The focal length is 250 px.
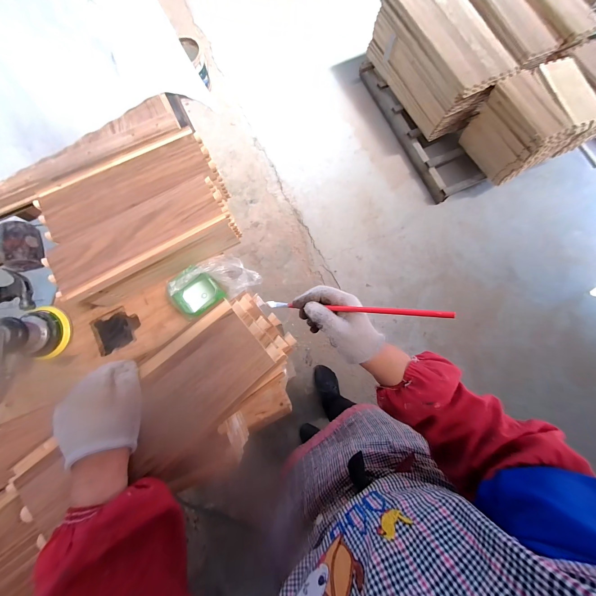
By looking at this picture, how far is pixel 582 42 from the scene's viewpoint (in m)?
1.174

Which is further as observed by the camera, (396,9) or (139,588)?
(396,9)

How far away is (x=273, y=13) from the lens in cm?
161.1

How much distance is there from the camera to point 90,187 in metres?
0.494

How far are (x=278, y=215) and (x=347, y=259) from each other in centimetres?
45.9

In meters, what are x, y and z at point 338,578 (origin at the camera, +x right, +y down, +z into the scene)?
(0.036, 0.249, 0.224)

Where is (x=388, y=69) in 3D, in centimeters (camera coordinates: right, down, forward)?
(49.3, -125.0, 138.0)

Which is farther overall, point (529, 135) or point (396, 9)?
point (396, 9)

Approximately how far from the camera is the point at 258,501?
1.153 metres

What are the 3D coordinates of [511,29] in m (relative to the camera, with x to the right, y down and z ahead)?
(0.969, -1.223, 1.150)

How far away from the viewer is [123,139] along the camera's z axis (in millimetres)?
585

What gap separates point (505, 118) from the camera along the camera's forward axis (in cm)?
110.7

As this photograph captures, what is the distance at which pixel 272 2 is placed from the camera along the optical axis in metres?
1.622

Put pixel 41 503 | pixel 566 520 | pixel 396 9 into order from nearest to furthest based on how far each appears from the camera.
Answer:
1. pixel 566 520
2. pixel 41 503
3. pixel 396 9

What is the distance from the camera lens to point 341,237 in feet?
4.557

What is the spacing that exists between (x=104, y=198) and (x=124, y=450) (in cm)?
46.0

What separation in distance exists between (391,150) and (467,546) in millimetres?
1709

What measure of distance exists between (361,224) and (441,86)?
69.2 centimetres

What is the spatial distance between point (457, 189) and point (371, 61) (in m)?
0.886

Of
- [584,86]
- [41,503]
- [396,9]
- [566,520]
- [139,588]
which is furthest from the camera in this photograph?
[396,9]

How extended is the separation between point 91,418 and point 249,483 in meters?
1.149

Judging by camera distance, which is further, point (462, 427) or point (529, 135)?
point (529, 135)

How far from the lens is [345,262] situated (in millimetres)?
1379
